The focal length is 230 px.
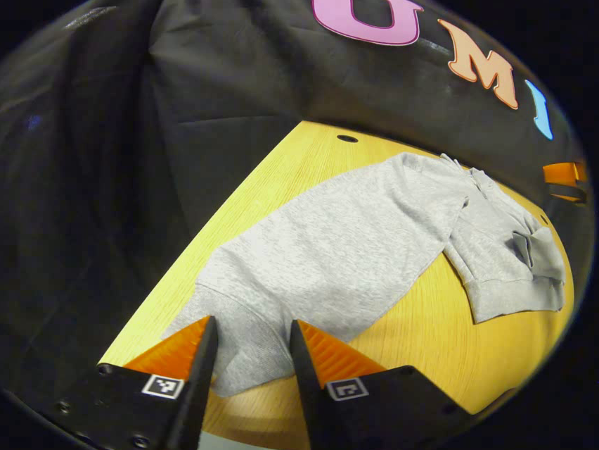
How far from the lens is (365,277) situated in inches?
7.25

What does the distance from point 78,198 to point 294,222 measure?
1.253ft

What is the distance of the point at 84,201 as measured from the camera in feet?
0.880

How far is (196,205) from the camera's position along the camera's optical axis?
66.4cm

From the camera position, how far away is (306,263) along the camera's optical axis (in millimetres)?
187

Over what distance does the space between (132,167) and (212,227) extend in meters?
0.368

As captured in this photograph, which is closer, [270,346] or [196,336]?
[196,336]

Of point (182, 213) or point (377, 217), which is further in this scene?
point (182, 213)

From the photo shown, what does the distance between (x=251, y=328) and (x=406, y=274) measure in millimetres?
151

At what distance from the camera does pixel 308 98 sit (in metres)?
0.553

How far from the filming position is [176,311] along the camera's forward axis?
0.139 meters

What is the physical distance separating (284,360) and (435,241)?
0.224 meters

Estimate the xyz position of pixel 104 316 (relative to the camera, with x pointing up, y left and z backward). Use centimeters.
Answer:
(-24.1, 43.5, -32.9)

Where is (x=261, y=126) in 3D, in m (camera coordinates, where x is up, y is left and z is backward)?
(0.316, 0.096, -0.573)

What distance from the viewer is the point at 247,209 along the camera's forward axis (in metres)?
0.255

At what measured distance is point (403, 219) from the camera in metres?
0.261

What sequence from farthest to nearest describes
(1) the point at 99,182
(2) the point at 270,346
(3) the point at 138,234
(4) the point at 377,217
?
(3) the point at 138,234
(1) the point at 99,182
(4) the point at 377,217
(2) the point at 270,346

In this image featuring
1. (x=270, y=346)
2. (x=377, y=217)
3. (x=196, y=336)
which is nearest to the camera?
(x=196, y=336)

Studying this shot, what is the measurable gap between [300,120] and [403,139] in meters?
0.316

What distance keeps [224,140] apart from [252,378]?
0.618m

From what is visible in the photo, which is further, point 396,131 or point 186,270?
point 396,131

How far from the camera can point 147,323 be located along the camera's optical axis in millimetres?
124

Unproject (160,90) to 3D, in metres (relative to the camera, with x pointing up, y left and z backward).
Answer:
(0.398, 0.325, -0.392)
